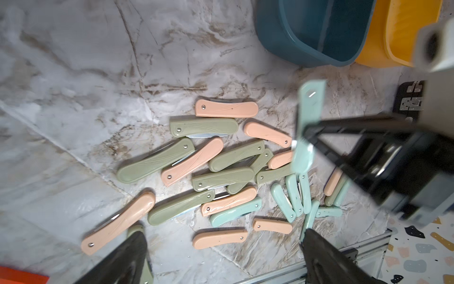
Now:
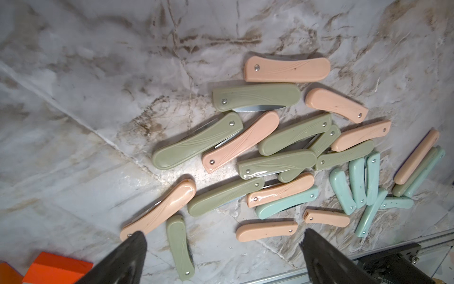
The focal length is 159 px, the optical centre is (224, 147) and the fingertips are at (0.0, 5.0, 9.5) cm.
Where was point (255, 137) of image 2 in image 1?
[205, 157]
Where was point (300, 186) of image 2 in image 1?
[245, 197]
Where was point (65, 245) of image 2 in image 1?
[22, 257]
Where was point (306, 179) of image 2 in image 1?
[250, 191]
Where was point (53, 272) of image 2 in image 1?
out of view
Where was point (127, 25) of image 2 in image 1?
[104, 75]
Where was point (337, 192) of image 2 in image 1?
[278, 202]
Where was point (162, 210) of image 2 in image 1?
[124, 219]
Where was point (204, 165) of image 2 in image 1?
[162, 179]
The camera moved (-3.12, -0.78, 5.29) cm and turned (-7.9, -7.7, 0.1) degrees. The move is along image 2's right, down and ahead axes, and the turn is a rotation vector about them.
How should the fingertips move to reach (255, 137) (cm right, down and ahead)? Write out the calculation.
In image 1: (205, 157)
Lens distortion: small
With the camera's turn undone = (205, 157) rotated by (7.9, 7.7, -0.1) degrees = (226, 135)
Disparity in x = 226 − 255 = -29 px
Pixels from centre = 226 − 224 = 2 px
Depth = (focal length × move right − pixels from centre × move ahead) ÷ disparity = (159 × (-3.12) − 2 × 5.29) ÷ (-29) = (-496.08 − 10.58) ÷ (-29) = -506.66 ÷ (-29) = 17.5 cm
Right of the camera = (x − centre x) × depth ÷ focal length = (255 − 224) × 17.5 ÷ 159 = 3.4 cm
Down from the camera = (y − centre y) × depth ÷ focal length = (137 − 147) × 17.5 ÷ 159 = -1.1 cm
From the fingertips = (right, down, depth) − fingertips = (3.4, -1.1, 17.5) − (0.0, 5.0, 9.5) = (3.4, -6.1, 8.0) cm
Between the fingers? no
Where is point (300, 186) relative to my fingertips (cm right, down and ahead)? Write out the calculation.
In image 1: (245, 197)
Lens distortion: small
With the camera's turn undone = (245, 197) rotated by (7.9, 7.7, -0.1) degrees = (266, 175)
Disparity in x = 266 − 300 = -34 px
Pixels from centre = 266 − 224 = 42 px
Depth = (focal length × move right − pixels from centre × move ahead) ÷ disparity = (159 × (-3.12) − 42 × 5.29) ÷ (-34) = (-496.08 − 222.18) ÷ (-34) = -718.26 ÷ (-34) = 21.1 cm
Right of the camera ≈ 10.1 cm
Down from the camera ≈ 4.8 cm
From the fingertips = (right, down, depth) − fingertips = (10.1, 4.8, 21.1) − (0.0, 5.0, 9.5) = (10.1, -0.2, 11.6) cm
Between the fingers? no
